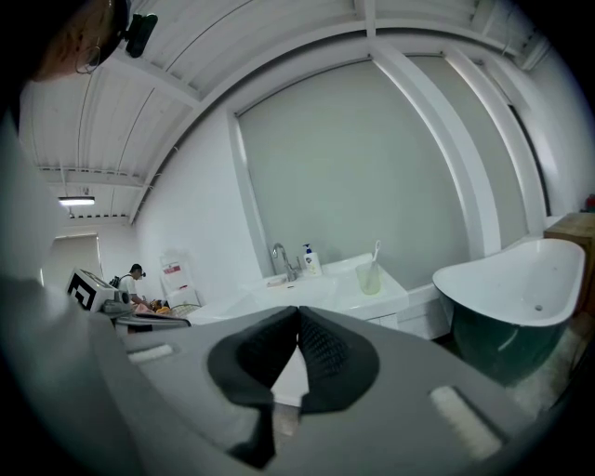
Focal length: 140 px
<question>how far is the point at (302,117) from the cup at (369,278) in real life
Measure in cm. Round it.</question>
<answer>In the real scene, the cup at (369,278) and the point at (302,117) are separated by 130 cm, point to point.</answer>
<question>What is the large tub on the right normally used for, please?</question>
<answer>It is normally used for taking a bath.</answer>
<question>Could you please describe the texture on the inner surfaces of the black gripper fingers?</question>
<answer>The inner surfaces have a textured pattern of small raised bumps or ridges.</answer>
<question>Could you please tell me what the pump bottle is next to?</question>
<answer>The pump bottle is next to the faucet at the sink.</answer>
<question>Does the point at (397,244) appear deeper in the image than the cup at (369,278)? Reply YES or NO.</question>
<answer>YES</answer>
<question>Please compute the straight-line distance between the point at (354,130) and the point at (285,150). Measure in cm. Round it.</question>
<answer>Going straight from the point at (354,130) to the point at (285,150) covers 57 cm.</answer>
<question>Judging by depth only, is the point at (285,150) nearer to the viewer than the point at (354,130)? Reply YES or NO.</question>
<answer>NO</answer>
